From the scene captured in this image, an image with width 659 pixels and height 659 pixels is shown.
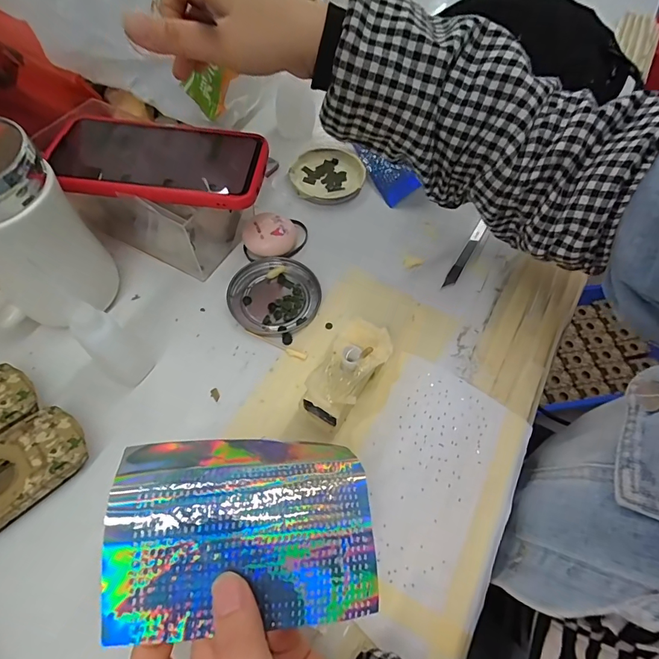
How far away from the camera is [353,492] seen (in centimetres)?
21.1

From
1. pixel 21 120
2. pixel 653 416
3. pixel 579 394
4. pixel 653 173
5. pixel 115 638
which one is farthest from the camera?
pixel 579 394

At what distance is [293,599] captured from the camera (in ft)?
0.601

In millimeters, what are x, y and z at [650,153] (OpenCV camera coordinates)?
(206, -113, 255)

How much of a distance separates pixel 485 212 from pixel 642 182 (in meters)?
0.096

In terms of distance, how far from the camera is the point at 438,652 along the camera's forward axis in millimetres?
236

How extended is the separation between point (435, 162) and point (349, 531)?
10.46 inches

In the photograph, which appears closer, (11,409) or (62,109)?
(11,409)

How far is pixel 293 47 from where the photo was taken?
268 mm

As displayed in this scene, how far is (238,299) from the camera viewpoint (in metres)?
0.347

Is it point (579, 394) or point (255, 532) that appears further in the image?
point (579, 394)

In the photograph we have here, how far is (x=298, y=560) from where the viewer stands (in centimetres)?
18.7

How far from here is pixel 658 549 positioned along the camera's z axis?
0.187 metres

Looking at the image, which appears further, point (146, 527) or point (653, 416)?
point (653, 416)

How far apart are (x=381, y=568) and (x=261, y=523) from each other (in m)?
0.109

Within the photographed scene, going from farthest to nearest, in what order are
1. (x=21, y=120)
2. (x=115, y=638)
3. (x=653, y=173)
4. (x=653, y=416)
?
(x=21, y=120) → (x=653, y=173) → (x=653, y=416) → (x=115, y=638)

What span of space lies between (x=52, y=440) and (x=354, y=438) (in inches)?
8.07

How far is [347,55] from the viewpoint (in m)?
0.250

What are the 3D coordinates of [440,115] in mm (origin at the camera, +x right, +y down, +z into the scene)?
(77, -149, 277)

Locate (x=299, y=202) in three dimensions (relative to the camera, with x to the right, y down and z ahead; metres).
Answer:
(-0.032, -0.132, 0.413)

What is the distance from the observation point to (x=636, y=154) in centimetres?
24.6

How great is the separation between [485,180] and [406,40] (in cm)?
10.4

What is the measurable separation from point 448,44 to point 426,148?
61 mm
